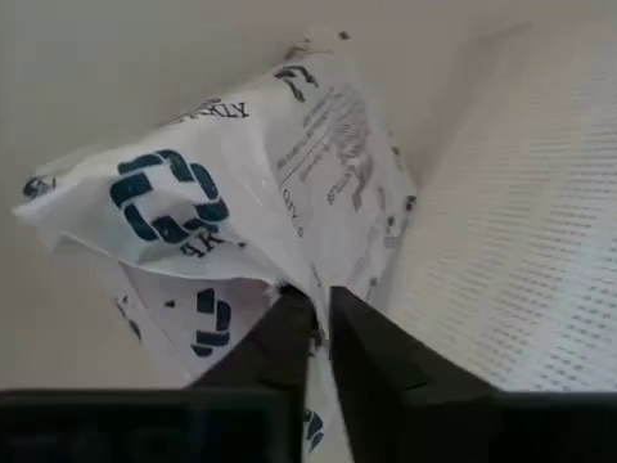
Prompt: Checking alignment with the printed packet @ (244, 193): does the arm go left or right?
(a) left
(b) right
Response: a

